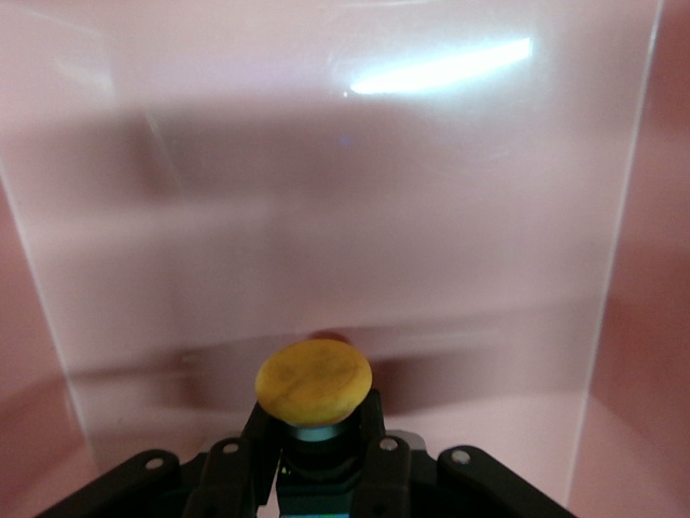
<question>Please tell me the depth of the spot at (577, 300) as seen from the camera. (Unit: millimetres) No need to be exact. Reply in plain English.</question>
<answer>162 millimeters.</answer>
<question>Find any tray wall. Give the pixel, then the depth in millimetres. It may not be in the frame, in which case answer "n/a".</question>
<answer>(323, 194), 152 millimeters</answer>
